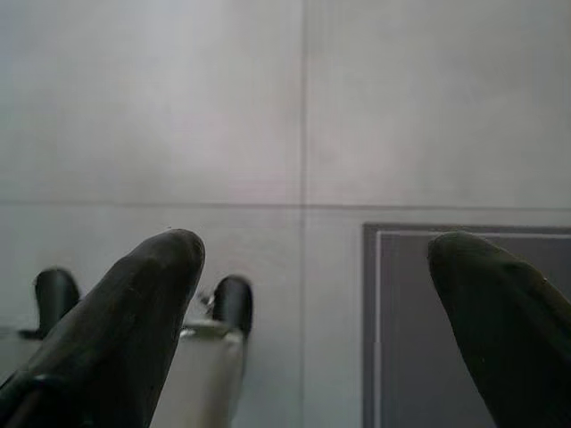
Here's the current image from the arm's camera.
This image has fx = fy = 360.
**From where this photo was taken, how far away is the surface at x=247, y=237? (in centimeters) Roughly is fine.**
65 centimeters.

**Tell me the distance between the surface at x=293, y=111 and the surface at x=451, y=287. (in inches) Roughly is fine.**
Roughly 24 inches.

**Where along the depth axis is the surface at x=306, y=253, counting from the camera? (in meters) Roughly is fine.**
Somewhere near 0.65 meters.

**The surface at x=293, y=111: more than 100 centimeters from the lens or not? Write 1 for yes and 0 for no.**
0

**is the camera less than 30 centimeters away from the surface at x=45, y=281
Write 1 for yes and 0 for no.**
0

